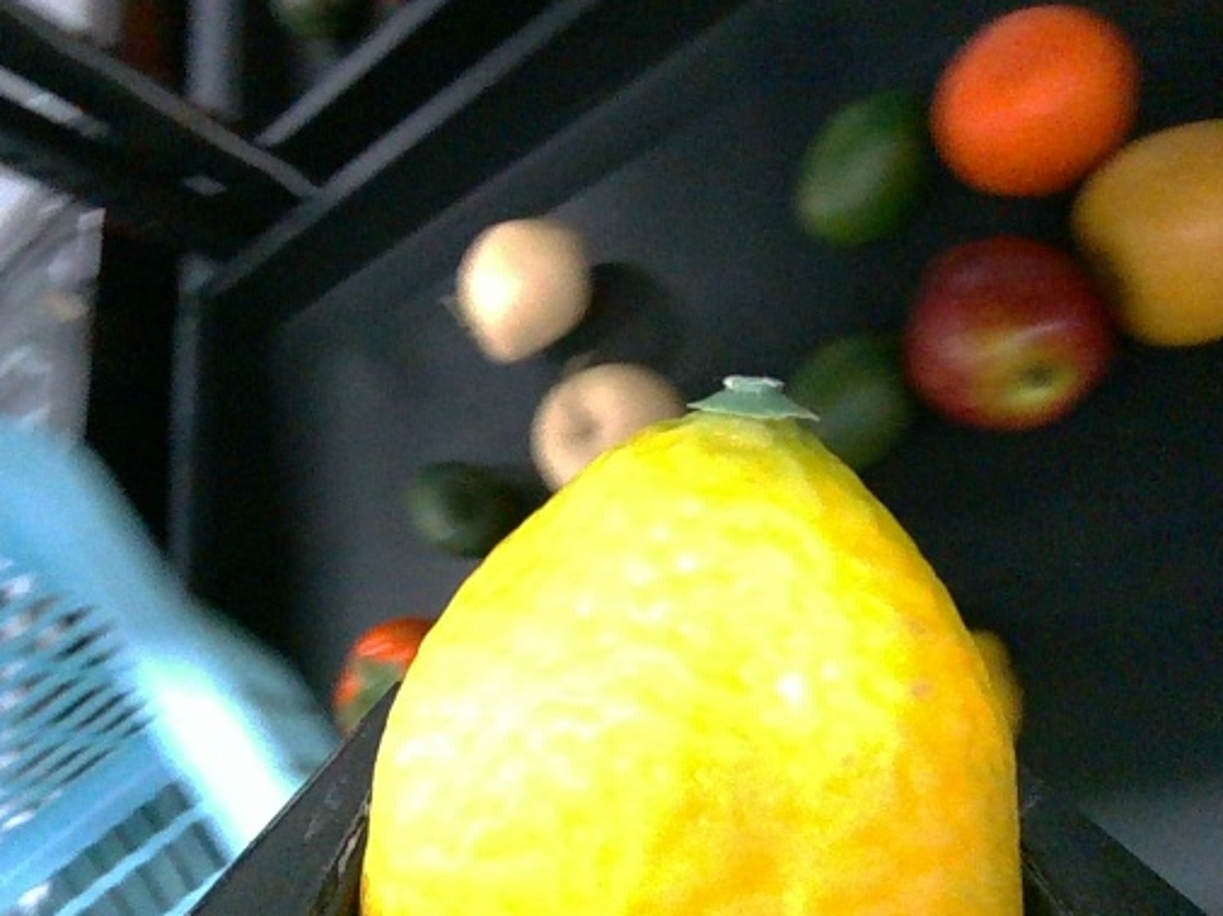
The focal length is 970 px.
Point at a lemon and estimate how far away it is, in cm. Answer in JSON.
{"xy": [697, 757], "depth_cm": 6.2}
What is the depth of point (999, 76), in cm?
41.7
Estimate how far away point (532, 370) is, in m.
0.635
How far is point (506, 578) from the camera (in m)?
0.073
